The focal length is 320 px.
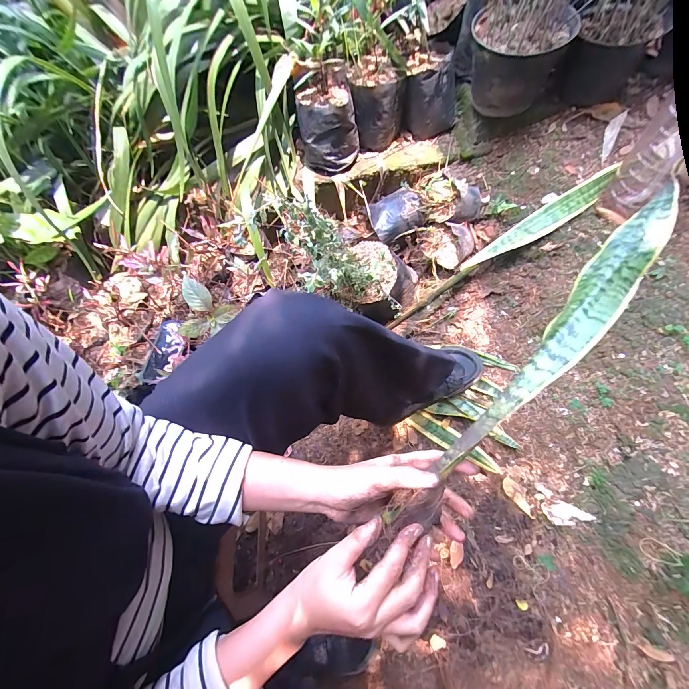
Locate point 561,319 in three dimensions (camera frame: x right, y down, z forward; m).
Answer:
(0.204, -0.024, 0.300)

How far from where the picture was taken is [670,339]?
52.8cm

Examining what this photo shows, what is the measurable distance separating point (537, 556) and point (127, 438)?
2.134ft

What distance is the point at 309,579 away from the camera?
286mm

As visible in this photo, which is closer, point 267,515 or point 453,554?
point 453,554

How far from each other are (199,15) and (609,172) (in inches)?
32.14

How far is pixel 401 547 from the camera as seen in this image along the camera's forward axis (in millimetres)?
274

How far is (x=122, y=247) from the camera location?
0.71 metres

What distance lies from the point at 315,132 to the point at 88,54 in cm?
54.8

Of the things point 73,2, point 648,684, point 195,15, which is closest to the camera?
point 648,684

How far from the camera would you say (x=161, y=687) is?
0.27 meters

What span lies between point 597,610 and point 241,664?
0.54 meters

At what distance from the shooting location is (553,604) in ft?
1.69

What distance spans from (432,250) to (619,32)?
1.671 feet

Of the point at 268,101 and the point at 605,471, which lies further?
the point at 268,101

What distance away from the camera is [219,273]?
2.606 feet

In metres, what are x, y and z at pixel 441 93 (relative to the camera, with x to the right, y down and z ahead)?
(0.213, -0.549, 0.701)

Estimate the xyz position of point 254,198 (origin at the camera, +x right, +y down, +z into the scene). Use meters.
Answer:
(-0.207, -0.338, 0.735)

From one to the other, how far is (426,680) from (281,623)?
46.9 centimetres

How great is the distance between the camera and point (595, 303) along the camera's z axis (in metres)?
0.29

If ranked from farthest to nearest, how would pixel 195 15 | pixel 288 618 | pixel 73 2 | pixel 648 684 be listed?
pixel 73 2
pixel 195 15
pixel 648 684
pixel 288 618

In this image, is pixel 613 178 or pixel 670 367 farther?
pixel 613 178

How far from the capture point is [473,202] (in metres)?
0.68
